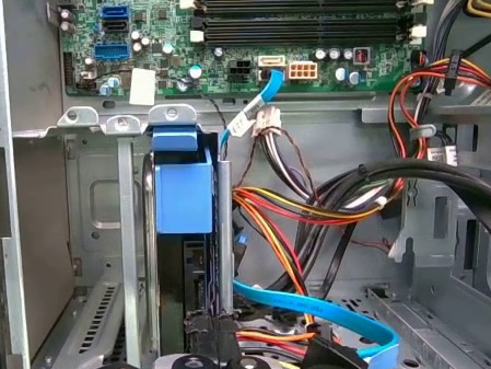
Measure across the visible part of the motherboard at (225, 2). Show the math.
Real span: about 23.8 cm
Endpoints: (58, 2), (429, 2)
Apparent span = 429 - 58 = 371 px
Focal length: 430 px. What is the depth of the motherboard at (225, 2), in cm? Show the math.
Depth = focal length * real span / apparent span = 430 * 23.8 / 371 = 27.6 cm
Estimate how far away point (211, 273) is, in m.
0.174
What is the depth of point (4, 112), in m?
0.149
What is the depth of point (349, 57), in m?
0.285
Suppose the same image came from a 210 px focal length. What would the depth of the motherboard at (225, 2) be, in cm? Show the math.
Depth = focal length * real span / apparent span = 210 * 23.8 / 371 = 13.5 cm
